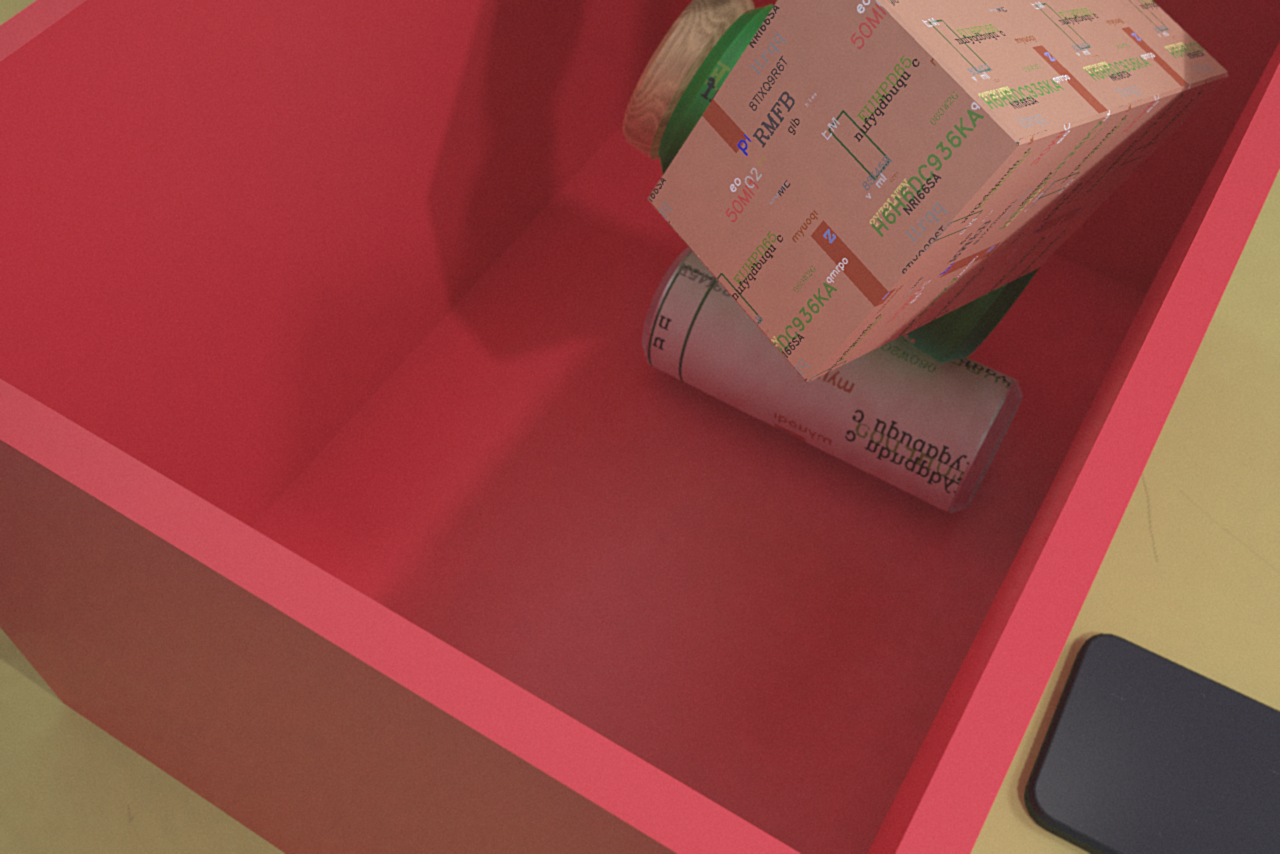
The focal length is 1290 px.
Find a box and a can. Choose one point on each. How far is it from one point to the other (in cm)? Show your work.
Box: at (917, 155), depth ≈ 27.1 cm
Can: at (847, 408), depth ≈ 45.5 cm
Difference in the image plane ≈ 5.2 cm
Depth difference = 45.5 − 27.1 = 18.4 cm
Straight-line distance = √(difference in the image plane² + depth difference²) = √(5.2² + 18.4²) = 19.1 cm
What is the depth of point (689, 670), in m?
0.440
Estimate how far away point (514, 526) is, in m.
0.471
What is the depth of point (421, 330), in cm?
51.5
